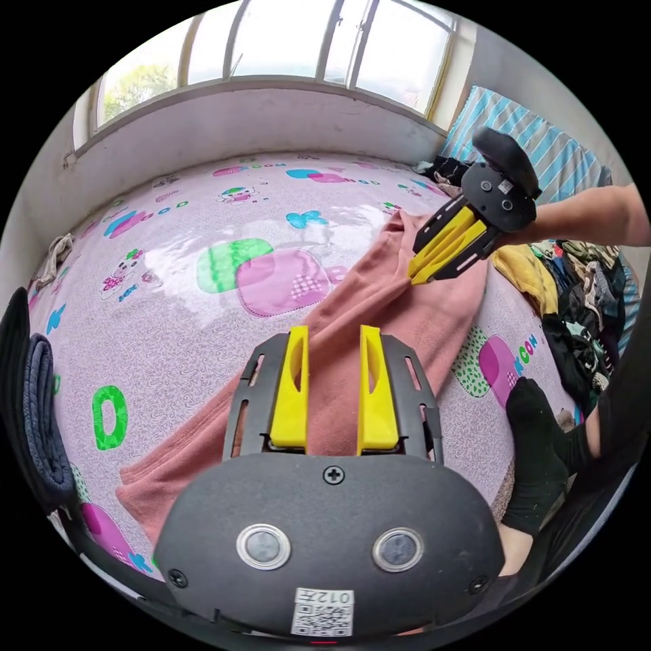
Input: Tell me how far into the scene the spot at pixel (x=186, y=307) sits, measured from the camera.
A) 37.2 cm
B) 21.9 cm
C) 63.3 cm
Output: B
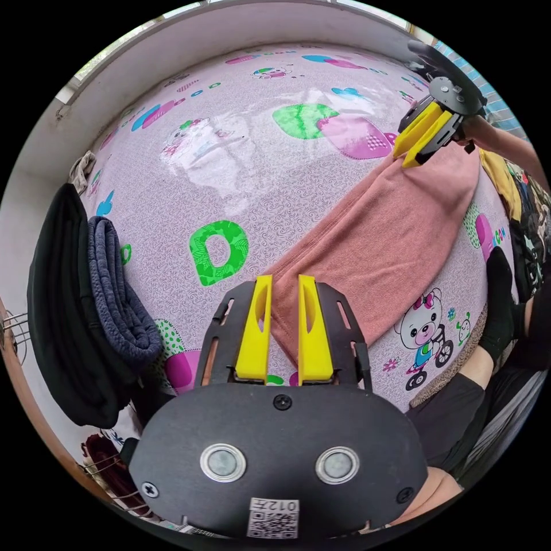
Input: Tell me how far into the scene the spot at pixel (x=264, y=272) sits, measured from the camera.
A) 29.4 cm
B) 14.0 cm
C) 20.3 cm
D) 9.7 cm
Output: C
